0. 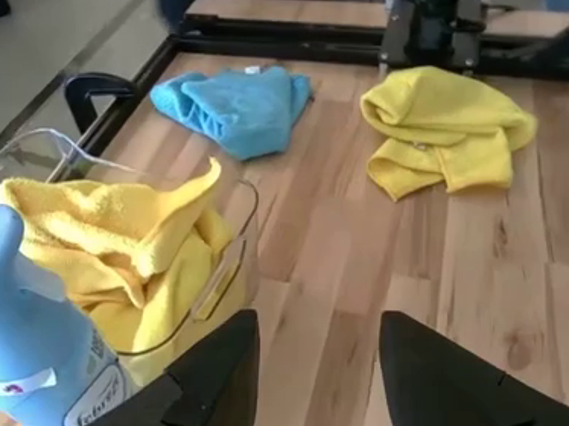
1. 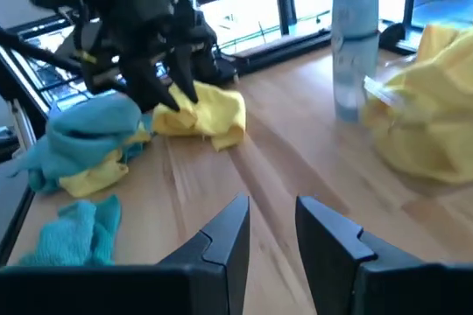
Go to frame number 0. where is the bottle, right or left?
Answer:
left
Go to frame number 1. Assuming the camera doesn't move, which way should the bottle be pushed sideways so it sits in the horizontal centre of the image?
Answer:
left
